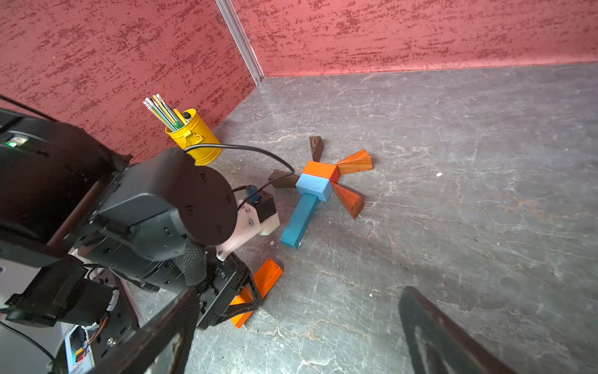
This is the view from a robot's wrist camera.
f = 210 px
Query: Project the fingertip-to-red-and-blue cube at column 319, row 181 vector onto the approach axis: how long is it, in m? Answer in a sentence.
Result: Moving straight along its axis, the tool tip reaches the level of the red-and-blue cube at column 319, row 181 after 0.268 metres.
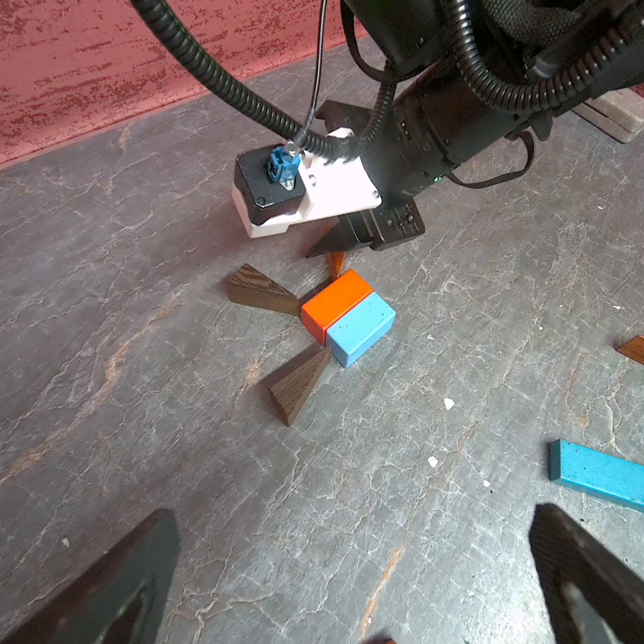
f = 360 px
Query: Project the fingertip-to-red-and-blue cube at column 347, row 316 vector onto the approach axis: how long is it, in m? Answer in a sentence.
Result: Moving straight along its axis, the tool tip reaches the level of the red-and-blue cube at column 347, row 316 after 0.212 metres.
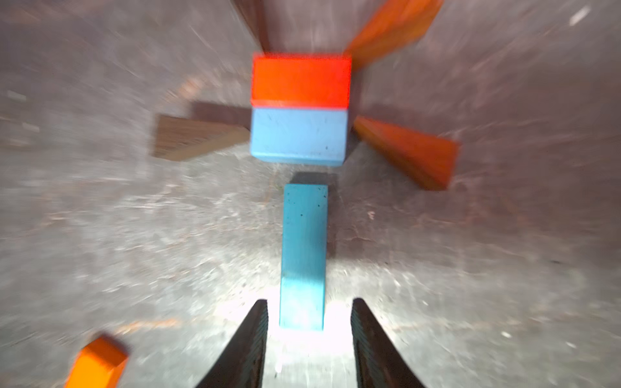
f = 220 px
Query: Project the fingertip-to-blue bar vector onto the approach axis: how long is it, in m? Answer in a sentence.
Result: Moving straight along its axis, the tool tip reaches the level of the blue bar after 0.048 metres.
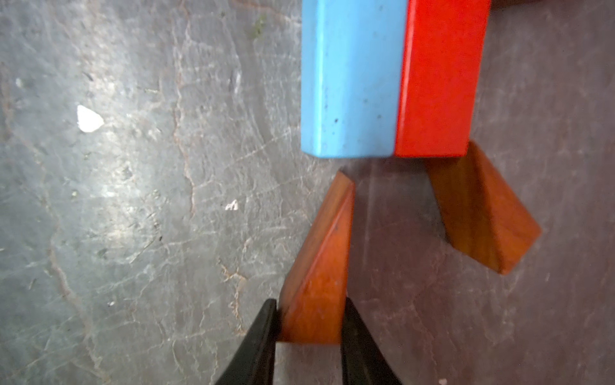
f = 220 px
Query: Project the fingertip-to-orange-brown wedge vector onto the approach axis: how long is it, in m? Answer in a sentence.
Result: Moving straight along its axis, the tool tip reaches the level of the orange-brown wedge after 0.017 metres.
